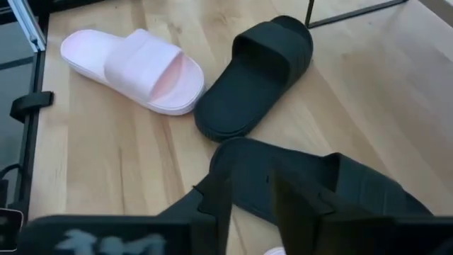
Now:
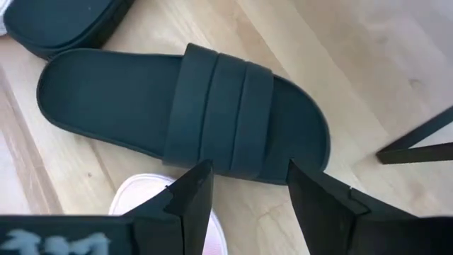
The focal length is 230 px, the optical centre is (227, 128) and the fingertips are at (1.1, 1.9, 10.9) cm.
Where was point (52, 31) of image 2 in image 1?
[224, 120]
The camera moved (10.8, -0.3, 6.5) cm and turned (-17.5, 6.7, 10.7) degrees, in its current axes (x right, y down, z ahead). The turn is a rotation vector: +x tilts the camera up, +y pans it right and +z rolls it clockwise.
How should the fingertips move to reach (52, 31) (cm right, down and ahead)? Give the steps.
In image 1: (224, 120)
Lens distortion: small
Corrected for the turn = (224, 120) rotated by (17.5, -6.7, -10.7) degrees = (187, 50)
Parallax in x = 187 - 52 = 135 px
Pixels from centre = 187 - 227 = -40 px
Depth = (focal length · move right - pixels from centre · move ahead) / parallax = (230 · 10.8 - (-40) · 6.5) / 135 = (2484 - (-260)) / 135 = 2744 / 135 = 20.3 cm
Right of the camera ≈ -15.7 cm
Down from the camera ≈ -8.7 cm
Offset = (right, down, depth) - fingertips = (-15.7, -8.7, 20.3) - (1.1, 1.9, 10.9) = (-16.8, -10.6, 9.4) cm
Between the fingers? no
